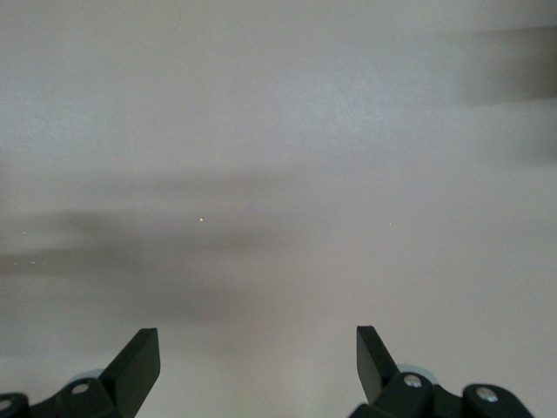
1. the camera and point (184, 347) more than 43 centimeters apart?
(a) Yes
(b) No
a
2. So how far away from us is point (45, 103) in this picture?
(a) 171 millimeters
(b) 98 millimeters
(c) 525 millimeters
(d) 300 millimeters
c
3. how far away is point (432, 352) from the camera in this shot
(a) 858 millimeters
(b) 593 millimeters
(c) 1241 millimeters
b
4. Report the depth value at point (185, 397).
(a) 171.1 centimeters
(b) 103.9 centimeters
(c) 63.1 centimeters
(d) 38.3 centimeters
c
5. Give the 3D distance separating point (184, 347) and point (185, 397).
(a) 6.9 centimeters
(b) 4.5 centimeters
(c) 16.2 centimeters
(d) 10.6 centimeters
d
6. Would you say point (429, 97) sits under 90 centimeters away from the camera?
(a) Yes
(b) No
a
